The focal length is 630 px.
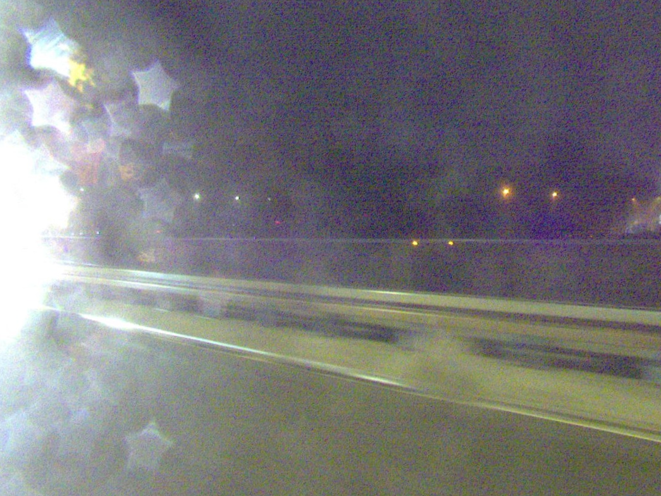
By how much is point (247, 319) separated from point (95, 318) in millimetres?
3085

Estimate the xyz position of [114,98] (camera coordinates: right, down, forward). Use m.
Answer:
(-0.95, -0.64, 2.75)

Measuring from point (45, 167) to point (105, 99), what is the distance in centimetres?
7983

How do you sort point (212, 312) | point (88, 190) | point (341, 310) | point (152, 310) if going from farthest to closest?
point (88, 190)
point (152, 310)
point (212, 312)
point (341, 310)

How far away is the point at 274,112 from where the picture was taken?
8.22 ft

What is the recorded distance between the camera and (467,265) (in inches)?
379

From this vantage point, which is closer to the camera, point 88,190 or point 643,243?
point 643,243

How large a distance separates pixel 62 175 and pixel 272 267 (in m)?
71.9

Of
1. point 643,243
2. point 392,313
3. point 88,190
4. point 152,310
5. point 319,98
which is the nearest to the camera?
point 319,98

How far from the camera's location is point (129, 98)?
282 centimetres

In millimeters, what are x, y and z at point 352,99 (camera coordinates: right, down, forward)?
(73, -515, 2224)

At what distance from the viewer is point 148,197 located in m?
79.4

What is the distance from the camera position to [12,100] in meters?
2.96

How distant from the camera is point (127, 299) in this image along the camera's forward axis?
12.7m

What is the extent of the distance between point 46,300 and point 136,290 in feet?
12.8

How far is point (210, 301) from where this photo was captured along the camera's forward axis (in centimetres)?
952

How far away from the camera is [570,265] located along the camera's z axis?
8.59 metres

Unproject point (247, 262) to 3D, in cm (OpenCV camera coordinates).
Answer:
(-181, 31, 1372)

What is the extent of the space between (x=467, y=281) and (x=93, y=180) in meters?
75.9

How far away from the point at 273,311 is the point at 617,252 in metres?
4.60

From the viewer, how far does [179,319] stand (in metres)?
10.1

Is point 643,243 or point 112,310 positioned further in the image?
point 112,310

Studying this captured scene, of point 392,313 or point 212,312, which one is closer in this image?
point 392,313
